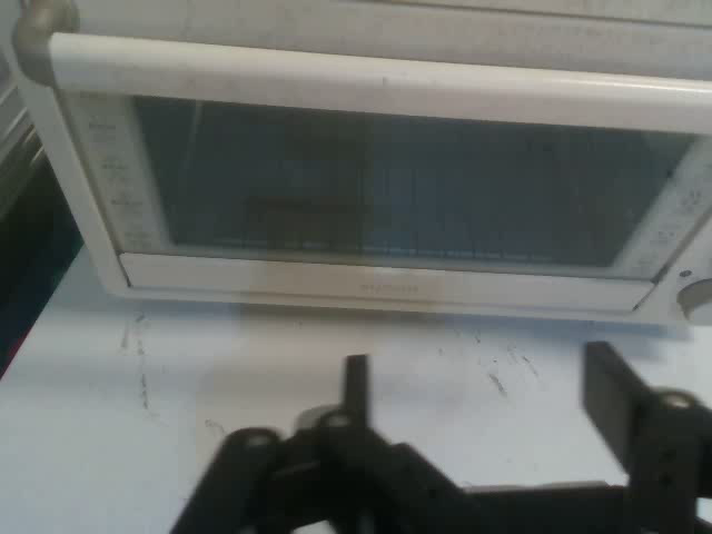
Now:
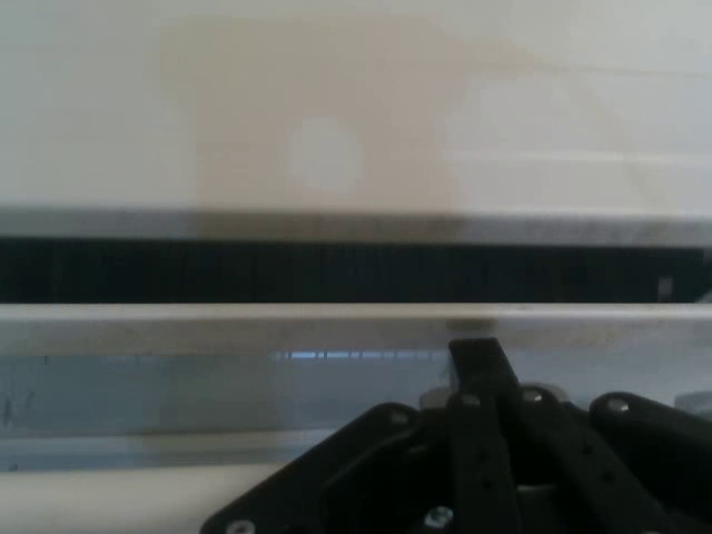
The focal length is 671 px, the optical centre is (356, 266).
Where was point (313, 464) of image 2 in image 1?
on the gripper
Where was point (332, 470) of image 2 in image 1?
on the gripper
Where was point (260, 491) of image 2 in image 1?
on the gripper
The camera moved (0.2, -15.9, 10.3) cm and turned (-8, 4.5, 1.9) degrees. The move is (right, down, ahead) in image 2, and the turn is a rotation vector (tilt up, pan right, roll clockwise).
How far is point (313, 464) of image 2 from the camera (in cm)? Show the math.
Same point in image 1: it moves with the camera, so can't triangulate
Estimated depth ≈ 11.5 cm
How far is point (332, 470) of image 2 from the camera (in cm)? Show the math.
Same point in image 1: it moves with the camera, so can't triangulate
Estimated depth ≈ 11.4 cm
